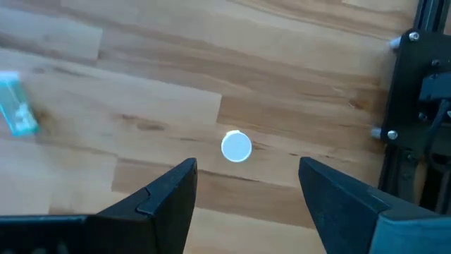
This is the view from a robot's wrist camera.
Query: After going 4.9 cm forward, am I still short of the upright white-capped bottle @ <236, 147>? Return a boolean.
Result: true
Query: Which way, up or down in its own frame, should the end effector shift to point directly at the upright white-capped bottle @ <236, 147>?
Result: down
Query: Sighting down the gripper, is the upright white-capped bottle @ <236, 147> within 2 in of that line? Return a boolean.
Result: true
